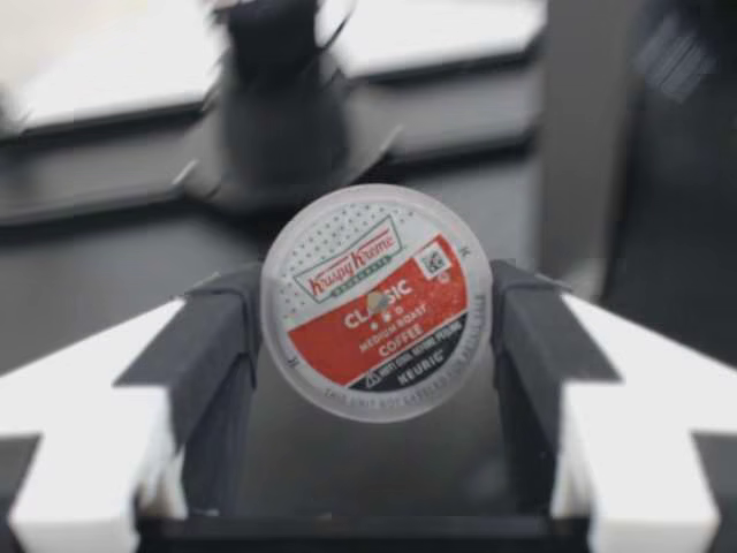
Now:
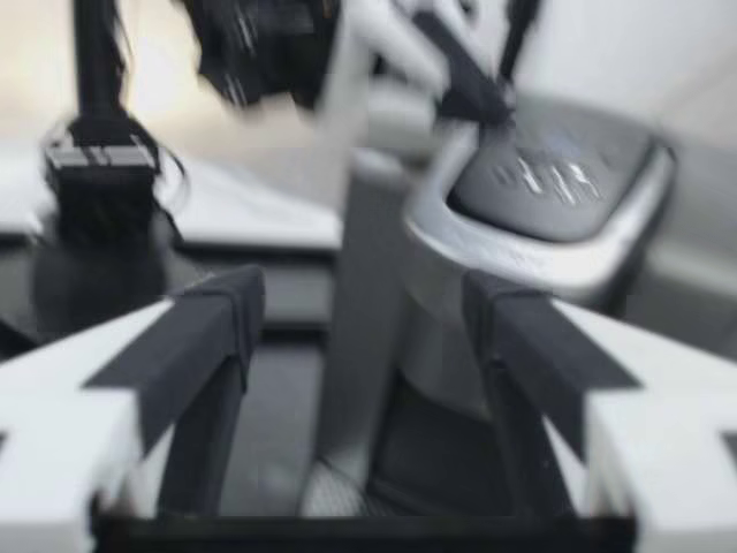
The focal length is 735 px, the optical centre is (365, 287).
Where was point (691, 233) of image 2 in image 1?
out of view
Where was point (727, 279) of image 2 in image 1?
out of view
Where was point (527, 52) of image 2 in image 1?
out of view
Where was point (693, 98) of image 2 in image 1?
out of view
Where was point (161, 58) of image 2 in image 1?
out of view
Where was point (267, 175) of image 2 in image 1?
out of view
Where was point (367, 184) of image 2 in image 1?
out of view
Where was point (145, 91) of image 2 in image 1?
out of view
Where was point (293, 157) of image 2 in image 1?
out of view
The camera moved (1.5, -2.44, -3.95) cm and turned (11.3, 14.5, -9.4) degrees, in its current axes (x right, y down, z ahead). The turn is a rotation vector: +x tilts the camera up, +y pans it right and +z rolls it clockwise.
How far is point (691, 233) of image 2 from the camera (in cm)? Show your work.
Match in image 1: out of view, so can't triangulate
Estimated depth ≈ 39.0 cm
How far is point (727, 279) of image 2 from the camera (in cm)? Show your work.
Match in image 1: out of view, so can't triangulate
Estimated depth ≈ 37.7 cm
